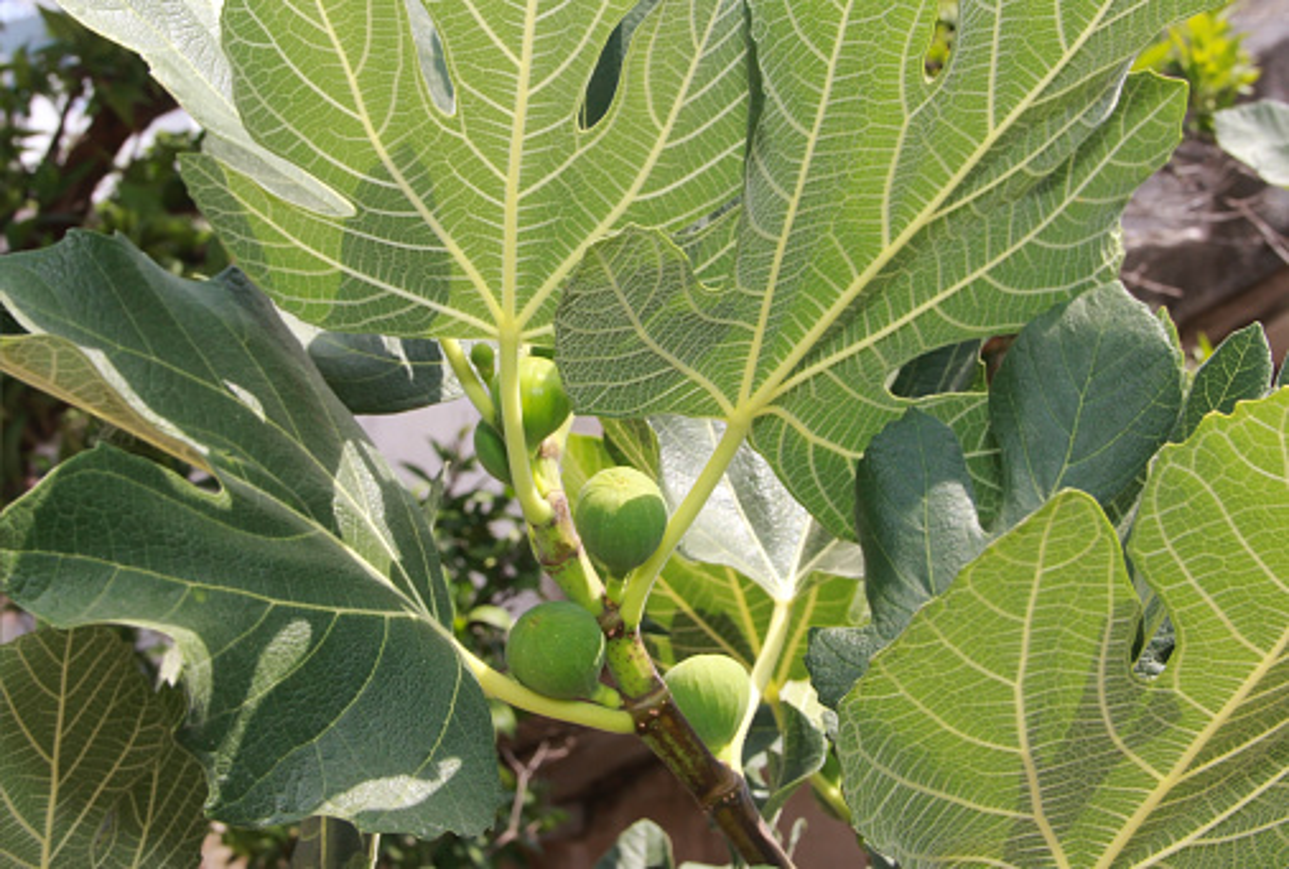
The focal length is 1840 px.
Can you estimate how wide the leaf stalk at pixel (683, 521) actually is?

About 0.7 centimetres

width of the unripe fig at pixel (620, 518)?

About 2.8 centimetres

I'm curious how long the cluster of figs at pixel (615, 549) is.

About 14.7 centimetres

